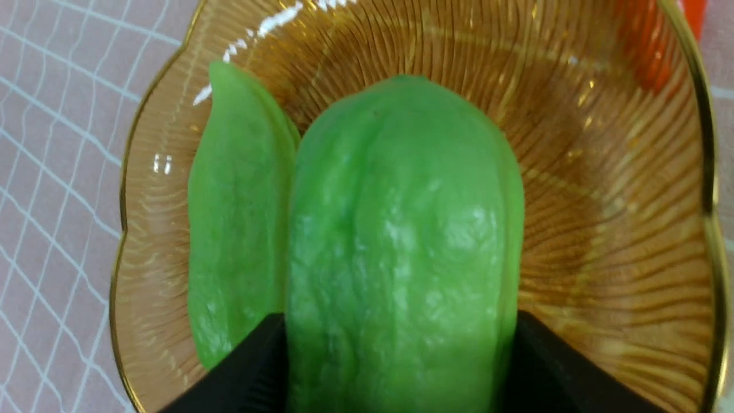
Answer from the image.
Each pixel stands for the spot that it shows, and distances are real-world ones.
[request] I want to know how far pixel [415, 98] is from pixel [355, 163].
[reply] Approx. 0.6 inches
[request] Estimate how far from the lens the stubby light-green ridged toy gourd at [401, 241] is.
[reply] Approx. 3.2 inches
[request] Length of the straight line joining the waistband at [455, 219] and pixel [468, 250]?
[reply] Not visible
